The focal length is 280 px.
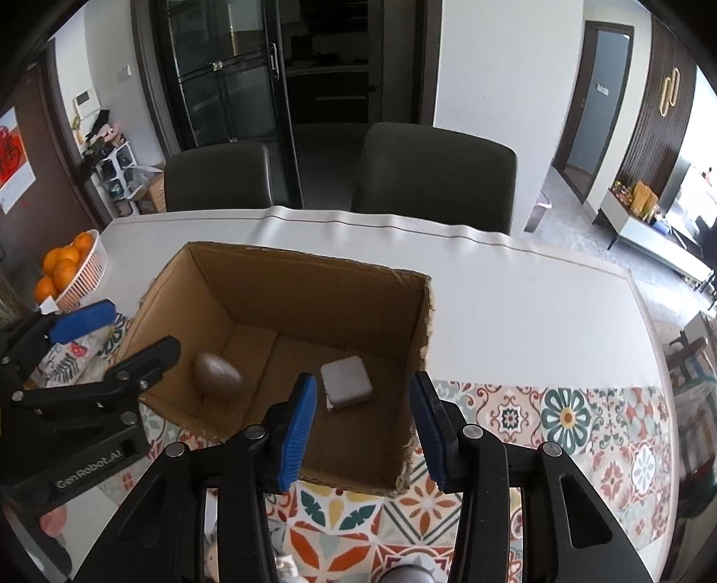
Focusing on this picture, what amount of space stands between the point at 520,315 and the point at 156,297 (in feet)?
1.476

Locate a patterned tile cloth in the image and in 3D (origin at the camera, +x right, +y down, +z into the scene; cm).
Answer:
[583,417], at (29.7, 14.6, 26.1)

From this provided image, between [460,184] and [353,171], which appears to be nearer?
[460,184]

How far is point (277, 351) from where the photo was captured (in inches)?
12.60

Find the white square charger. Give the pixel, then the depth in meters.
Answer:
[346, 384], 0.262 meters

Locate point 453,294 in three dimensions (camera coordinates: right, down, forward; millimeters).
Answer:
(132, -21, 383)

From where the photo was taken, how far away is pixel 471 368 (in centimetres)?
31.6

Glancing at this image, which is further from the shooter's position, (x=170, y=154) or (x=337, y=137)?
(x=337, y=137)

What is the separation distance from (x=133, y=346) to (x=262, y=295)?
0.455 feet

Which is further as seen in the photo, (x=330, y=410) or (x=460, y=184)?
(x=460, y=184)

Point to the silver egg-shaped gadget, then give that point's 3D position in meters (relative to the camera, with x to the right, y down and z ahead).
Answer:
(218, 375), at (-0.155, 0.071, 0.263)

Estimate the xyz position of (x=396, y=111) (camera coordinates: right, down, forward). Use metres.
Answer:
(0.175, -1.013, 1.149)

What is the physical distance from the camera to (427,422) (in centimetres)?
8.6

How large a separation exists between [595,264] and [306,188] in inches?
73.77

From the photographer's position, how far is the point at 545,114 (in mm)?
784

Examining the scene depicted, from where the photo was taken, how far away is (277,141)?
1265 millimetres

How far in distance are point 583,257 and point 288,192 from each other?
153.3cm

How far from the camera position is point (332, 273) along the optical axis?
21.1 cm

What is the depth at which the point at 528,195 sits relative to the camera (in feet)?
3.812

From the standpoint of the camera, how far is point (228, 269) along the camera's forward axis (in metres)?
0.240
